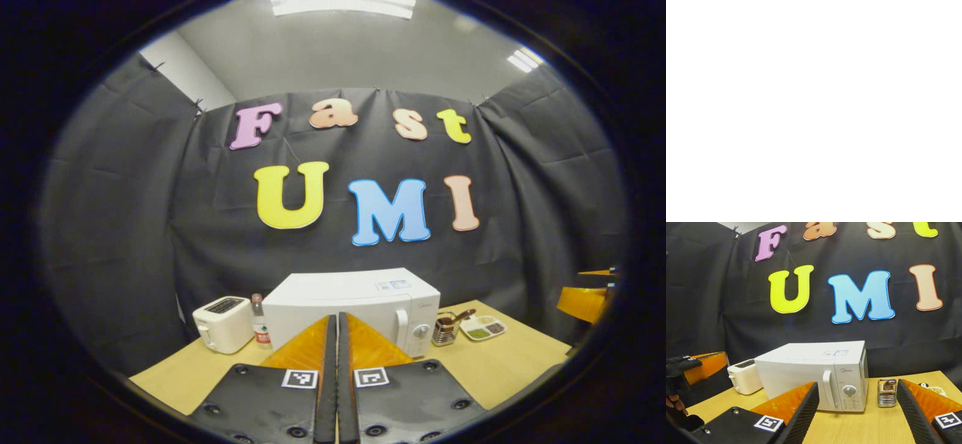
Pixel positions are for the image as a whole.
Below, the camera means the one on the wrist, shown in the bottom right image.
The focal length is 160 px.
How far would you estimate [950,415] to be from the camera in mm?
53

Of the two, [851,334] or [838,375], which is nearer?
[838,375]

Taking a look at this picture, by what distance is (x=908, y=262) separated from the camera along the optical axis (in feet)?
2.154

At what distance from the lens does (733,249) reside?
1.120 m

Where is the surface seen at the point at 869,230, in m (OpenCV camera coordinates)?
(0.297, -0.721, 0.717)

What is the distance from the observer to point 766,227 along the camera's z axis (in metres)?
1.001

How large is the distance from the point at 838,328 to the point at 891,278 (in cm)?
42.6

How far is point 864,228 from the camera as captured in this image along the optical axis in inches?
28.63

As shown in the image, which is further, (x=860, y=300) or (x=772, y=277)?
(x=772, y=277)

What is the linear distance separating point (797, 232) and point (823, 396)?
1120mm

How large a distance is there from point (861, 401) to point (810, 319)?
58.1 centimetres

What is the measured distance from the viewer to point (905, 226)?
62.4 cm

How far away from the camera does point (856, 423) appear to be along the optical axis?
417mm

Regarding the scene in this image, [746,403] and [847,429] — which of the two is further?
[746,403]

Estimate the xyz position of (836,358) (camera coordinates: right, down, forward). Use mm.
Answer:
(70, 93, 499)

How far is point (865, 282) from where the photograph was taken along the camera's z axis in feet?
2.501

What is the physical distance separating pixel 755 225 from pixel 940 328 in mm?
2920
